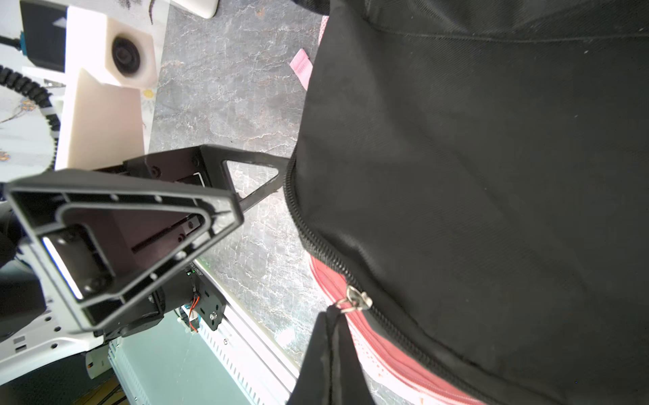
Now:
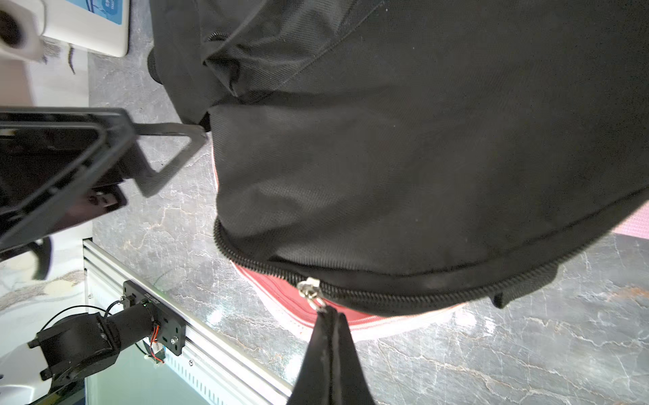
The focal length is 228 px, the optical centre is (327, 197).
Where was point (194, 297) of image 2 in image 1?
[240, 281]
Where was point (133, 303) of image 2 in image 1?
[177, 269]
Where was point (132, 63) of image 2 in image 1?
[217, 27]
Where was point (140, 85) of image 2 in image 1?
[222, 53]
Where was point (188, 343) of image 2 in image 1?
[225, 322]
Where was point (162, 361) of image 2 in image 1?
[196, 331]
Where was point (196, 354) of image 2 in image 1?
[231, 334]
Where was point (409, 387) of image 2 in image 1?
out of view
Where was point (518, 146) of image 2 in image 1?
out of view
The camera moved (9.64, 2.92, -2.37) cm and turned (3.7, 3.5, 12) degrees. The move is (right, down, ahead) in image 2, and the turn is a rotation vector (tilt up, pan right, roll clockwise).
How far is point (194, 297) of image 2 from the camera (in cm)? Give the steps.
Match in image 1: (240, 281)
Lens distortion: small
With the camera's turn undone = (240, 281) rotated by (-3.7, -3.5, -12) degrees = (243, 319)
Parallax in x = 243 - 194 = 49 px
Pixels from centre = 243 - 327 = -84 px
Depth = (focal length · move right - pixels from centre · move ahead) / parallax = (228 · 9.64 - (-84) · (-2.37)) / 49 = (2197.92 - 199.08) / 49 = 1998.84 / 49 = 40.8 cm
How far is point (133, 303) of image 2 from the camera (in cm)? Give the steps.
Match in image 1: (177, 269)
Lens distortion: small, but non-square pixels can throw off triangulation
Depth by eye ≈ 48.2 cm
